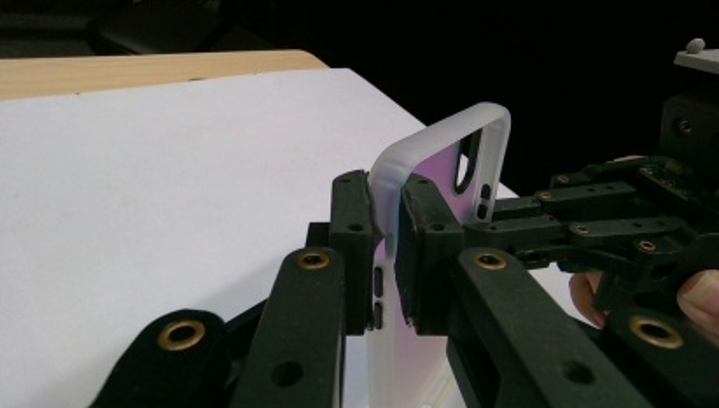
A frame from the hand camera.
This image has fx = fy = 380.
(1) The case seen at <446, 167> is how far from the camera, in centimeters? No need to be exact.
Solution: 14 cm
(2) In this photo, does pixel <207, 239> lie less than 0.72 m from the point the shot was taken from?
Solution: Yes
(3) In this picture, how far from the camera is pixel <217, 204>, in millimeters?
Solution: 315 mm
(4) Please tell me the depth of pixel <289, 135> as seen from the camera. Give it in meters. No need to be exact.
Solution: 0.42 m
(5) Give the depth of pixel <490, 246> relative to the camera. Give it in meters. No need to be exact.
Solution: 0.15 m
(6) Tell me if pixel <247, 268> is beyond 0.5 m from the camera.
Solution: No
